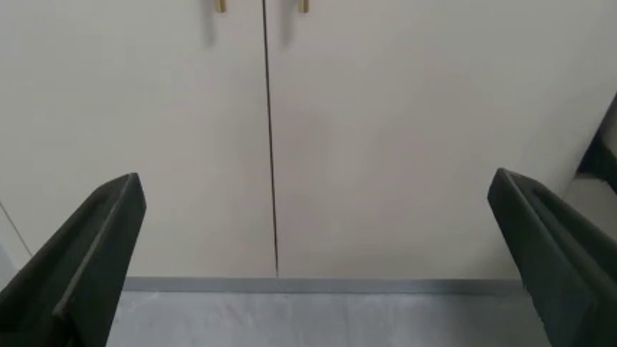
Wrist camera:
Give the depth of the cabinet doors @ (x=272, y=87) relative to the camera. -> approximately 543mm
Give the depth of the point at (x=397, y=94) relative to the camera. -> approximately 556mm
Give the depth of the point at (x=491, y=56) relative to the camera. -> approximately 531mm
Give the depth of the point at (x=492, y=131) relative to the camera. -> approximately 593mm
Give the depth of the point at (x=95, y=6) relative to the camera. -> approximately 478mm
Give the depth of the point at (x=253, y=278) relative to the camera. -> approximately 757mm
